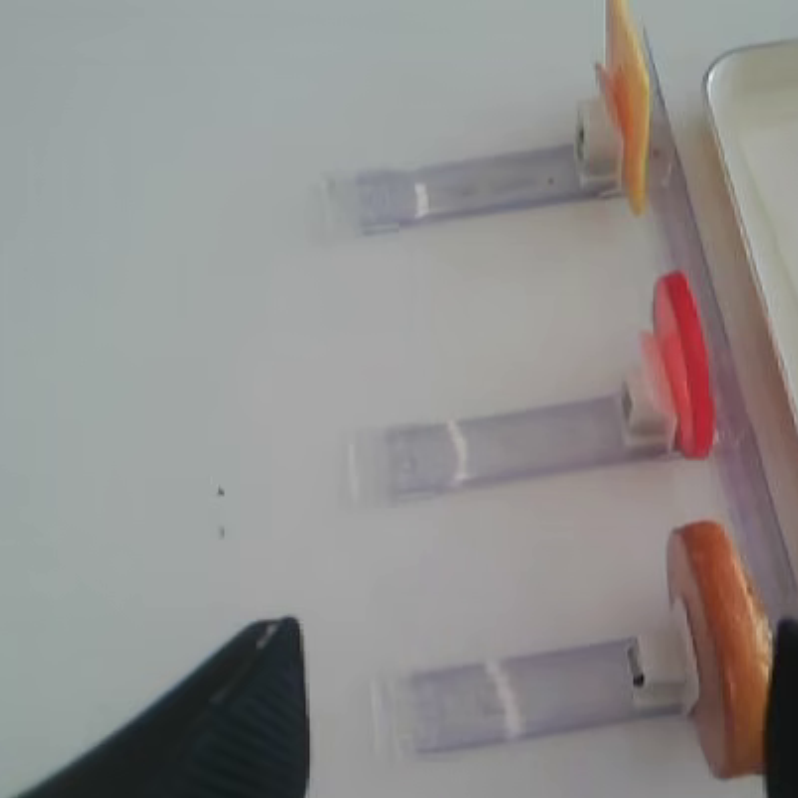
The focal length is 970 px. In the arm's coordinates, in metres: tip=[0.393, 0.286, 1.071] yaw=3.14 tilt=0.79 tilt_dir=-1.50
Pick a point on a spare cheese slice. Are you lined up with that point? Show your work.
Spare cheese slice: pixel (626, 90)
Spot straight below the gripper: (583, 795)
Error right in the picture ≈ 0.031 m
Error up in the picture ≈ 0.296 m
Picture right, in the arm's axes = (cos(yaw), sin(yaw)) = (cos(3.14), sin(3.14)) = (-1.000, 0.002)
Picture up, in the arm's axes = (-sin(yaw), cos(yaw)) = (-0.002, -1.000)
Move = error right × picture right + error up × picture up = 0.031 × (-1.000, 0.002) + 0.296 × (-0.002, -1.000) = (-0.032, -0.296) m
Goal = tip + move = (0.393, 0.286) + (-0.032, -0.296) = (0.361, -0.010) m
Distance to move = √((-0.032)² + (-0.296)²) = 0.298 m
Lined up (within 0.02 m)? 0.298 ≥ 0.02, so no
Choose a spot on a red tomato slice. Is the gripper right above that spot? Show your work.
Red tomato slice: pixel (685, 362)
Spot straight below the gripper: (583, 795)
Error right in the picture ≈ 0.047 m
Error up in the picture ≈ 0.157 m
Picture right, in the arm's axes = (cos(yaw), sin(yaw)) = (cos(3.14), sin(3.14)) = (-1.000, 0.002)
Picture up, in the arm's axes = (-sin(yaw), cos(yaw)) = (-0.002, -1.000)
Move = error right × picture right + error up × picture up = 0.047 × (-1.000, 0.002) + 0.157 × (-0.002, -1.000) = (-0.047, -0.157) m
Goal = tip + move = (0.393, 0.286) + (-0.047, -0.157) = (0.346, 0.129) m
Distance to move = √((-0.047)² + (-0.157)²) = 0.164 m
Lined up (within 0.02 m)? 0.164 ≥ 0.02, so no
